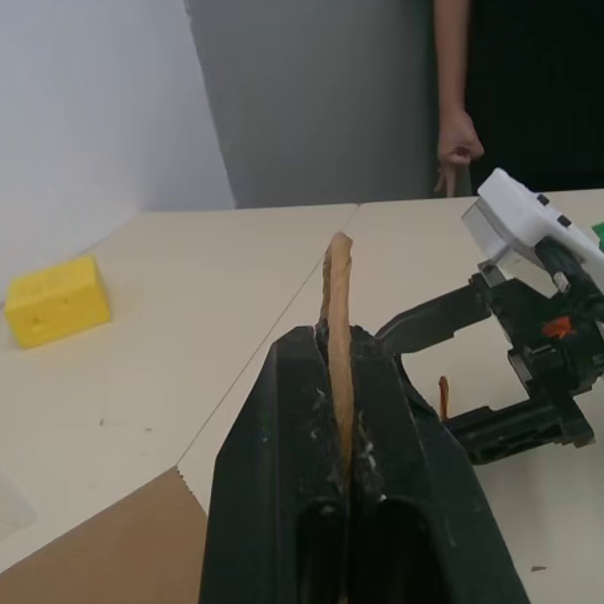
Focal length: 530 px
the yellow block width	10.1 centimeters
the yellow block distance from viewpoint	54.4 centimeters
